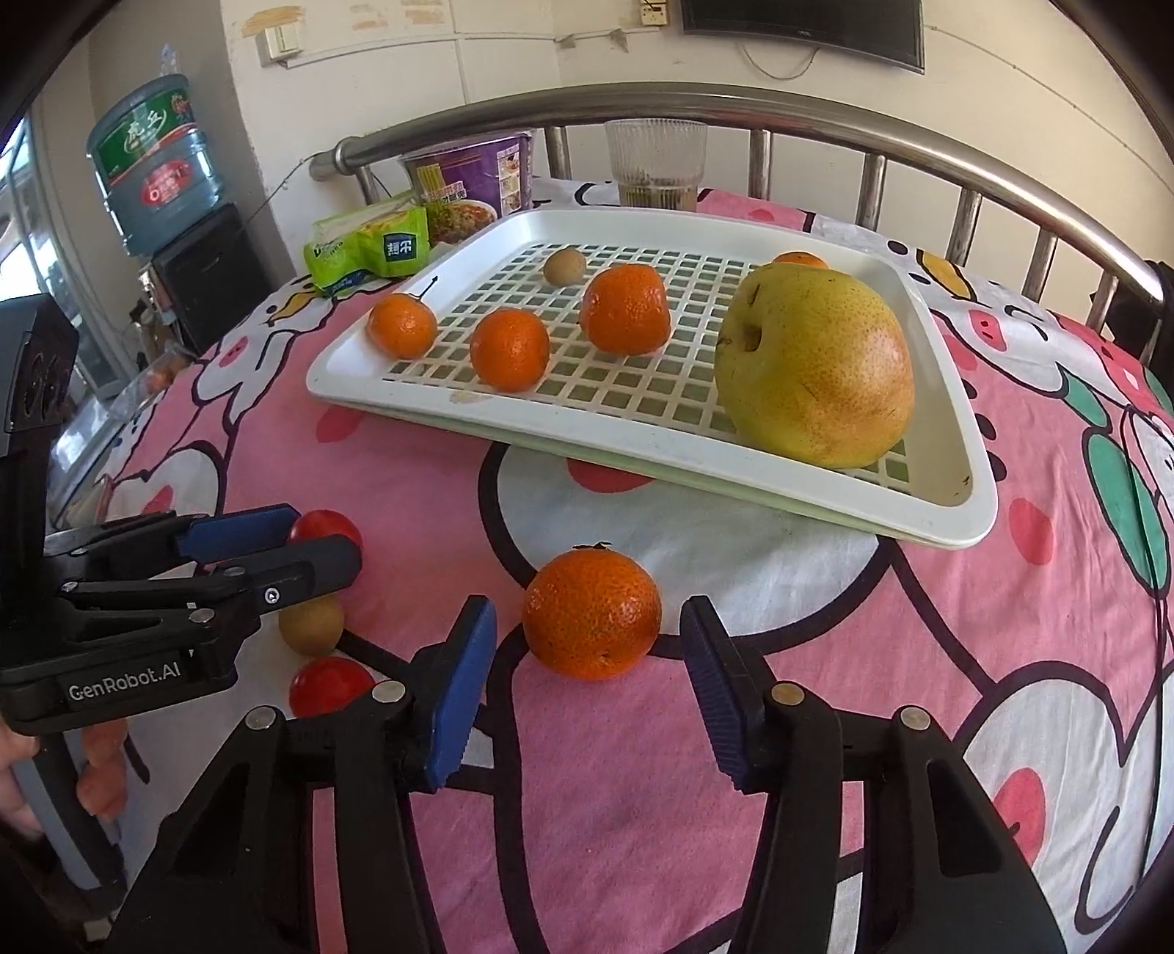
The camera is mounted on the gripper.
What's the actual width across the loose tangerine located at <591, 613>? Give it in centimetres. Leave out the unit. 3.8
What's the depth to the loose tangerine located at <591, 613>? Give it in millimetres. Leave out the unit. 113
